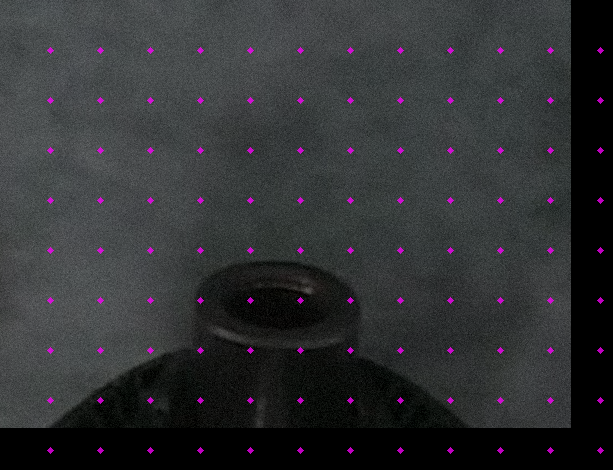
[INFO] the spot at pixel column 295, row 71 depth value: 11.7 centimeters
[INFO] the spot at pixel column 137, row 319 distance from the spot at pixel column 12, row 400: 1.9 centimeters
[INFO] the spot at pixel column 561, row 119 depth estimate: 11.5 centimeters
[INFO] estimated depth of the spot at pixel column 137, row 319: 12.3 centimeters
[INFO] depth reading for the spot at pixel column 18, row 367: 12.5 centimeters
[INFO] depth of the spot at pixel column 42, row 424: 12.6 centimeters
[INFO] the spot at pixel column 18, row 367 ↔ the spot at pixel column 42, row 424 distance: 0.8 centimeters
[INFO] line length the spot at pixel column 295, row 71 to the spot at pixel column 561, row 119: 3.2 centimeters
